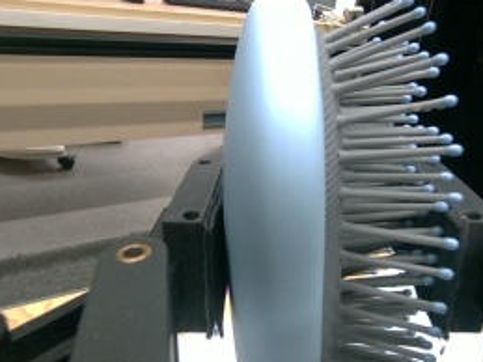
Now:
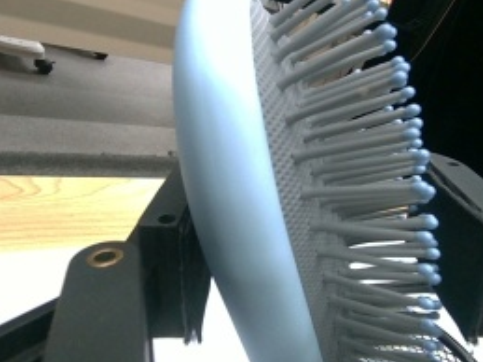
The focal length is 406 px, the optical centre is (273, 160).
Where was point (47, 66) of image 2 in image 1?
[69, 161]
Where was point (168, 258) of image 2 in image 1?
on the gripper
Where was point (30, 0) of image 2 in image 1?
[39, 112]
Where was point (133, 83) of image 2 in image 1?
[150, 157]
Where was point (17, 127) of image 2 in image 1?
[50, 226]
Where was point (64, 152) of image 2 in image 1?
[95, 240]
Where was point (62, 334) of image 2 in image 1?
on the gripper
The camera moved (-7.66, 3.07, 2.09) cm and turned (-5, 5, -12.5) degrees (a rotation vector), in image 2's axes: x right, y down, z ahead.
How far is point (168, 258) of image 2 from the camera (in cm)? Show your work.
Same point in image 1: it moves with the camera, so can't triangulate
Estimated depth: about 7.6 cm
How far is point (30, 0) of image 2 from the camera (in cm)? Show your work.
Same point in image 1: (39, 112)
Lens distortion: small
Without the rotation = (39, 112) rotated by (5, -5, 12.5) degrees = (6, 14)
Parallax in x = 6 - 30 = -24 px
Pixels from centre = 6 - 273 = -267 px
Depth = (focal length * move right - pixels from centre * move ahead) / parallax = (406 * (-7.66) - (-267) * 2.09) / (-24) = (-3109.96 - (-558.03)) / (-24) = -2551.93 / (-24) = 106.3 cm
